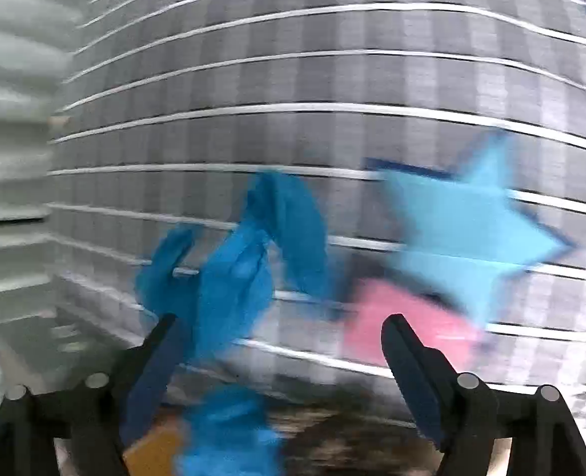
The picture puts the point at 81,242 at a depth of 29.5cm.
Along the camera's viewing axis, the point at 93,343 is 30.1cm out.
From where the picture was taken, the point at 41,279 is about 33.3cm away.
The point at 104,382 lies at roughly 6.6cm from the camera.
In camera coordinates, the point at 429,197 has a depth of 19.1cm.
